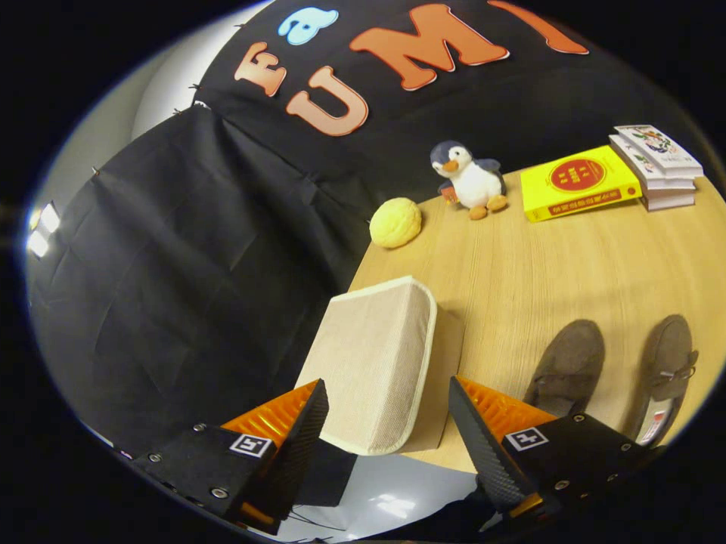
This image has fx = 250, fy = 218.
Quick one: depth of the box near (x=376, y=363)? It's roughly 27.6 centimetres from the lens.
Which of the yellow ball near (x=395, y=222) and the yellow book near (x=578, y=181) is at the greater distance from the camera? The yellow ball is the more distant one.
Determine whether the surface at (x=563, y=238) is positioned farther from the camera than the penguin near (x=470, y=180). no
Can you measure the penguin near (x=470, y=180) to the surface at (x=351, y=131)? About 59.7 centimetres apart.
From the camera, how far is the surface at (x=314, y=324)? Somewhere near 116.7 centimetres.
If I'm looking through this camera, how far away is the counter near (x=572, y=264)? Estimated at 30.4 centimetres.
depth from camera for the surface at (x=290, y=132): I'd say 95.3 centimetres.
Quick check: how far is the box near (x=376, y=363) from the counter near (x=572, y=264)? Roughly 36.2 centimetres in a straight line.
